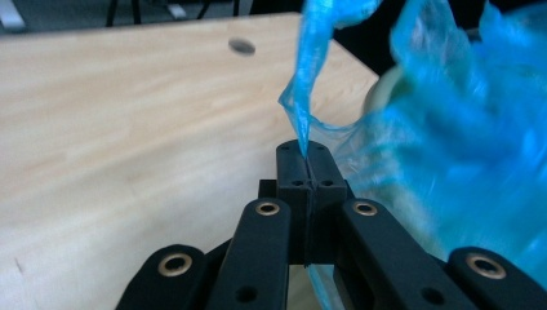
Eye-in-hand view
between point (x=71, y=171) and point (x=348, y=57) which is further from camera Point (x=348, y=57).
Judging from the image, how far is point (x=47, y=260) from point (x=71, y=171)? 84 millimetres.
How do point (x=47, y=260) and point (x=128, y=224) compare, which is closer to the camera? Point (x=47, y=260).
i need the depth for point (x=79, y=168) 270 millimetres.
